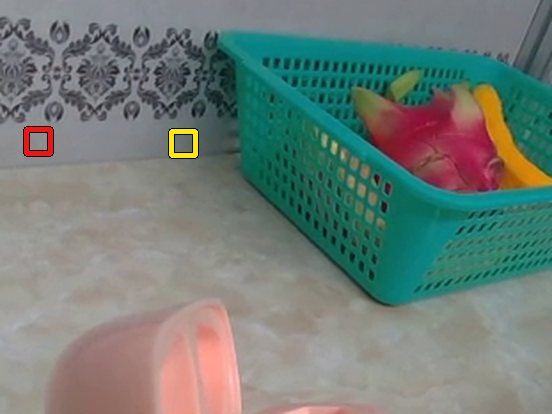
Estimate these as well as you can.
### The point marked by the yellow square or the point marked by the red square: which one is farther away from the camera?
The point marked by the yellow square, by depth.

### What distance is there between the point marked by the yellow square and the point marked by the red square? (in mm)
About 121 mm.

